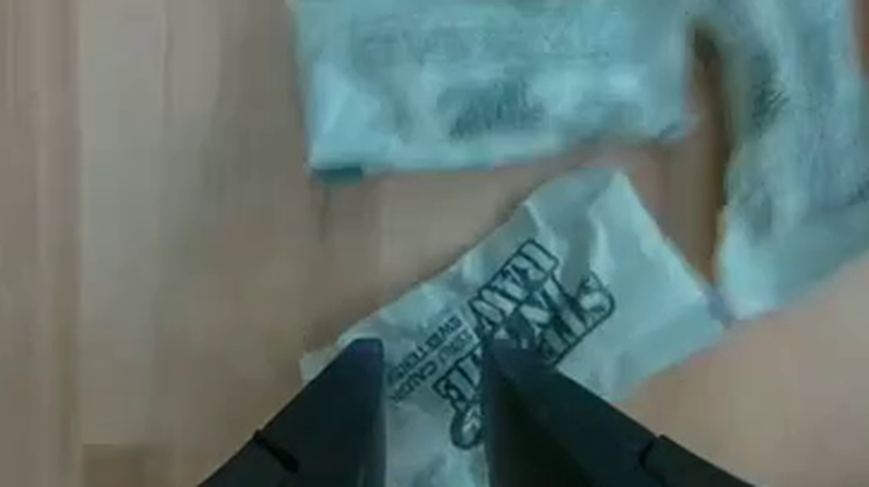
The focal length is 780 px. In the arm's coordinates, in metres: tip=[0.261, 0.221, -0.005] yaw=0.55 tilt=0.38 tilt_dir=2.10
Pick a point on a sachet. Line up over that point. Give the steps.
Sachet: at (547, 325)
Spot straight below the gripper: (448, 374)
Offset right in the picture: about 0.015 m
Offset up in the picture: about 0.007 m
Picture right, in the arm's axes = (cos(yaw), sin(yaw)) = (cos(0.55), sin(0.55)) = (0.853, 0.523)
Picture up, in the arm's axes = (-sin(yaw), cos(yaw)) = (-0.523, 0.853)
Move = offset right * picture right + offset up * picture up = 0.015 * (0.853, 0.523) + 0.007 * (-0.523, 0.853) = (0.009, 0.014) m
Target = tip + move = (0.261, 0.221) + (0.009, 0.014) = (0.270, 0.235) m
Distance to move = sqrt(0.009^2 + 0.014^2) = 0.017 m
Lined up before moving (within 0.02 m)? 0.017 < 0.02, so yes
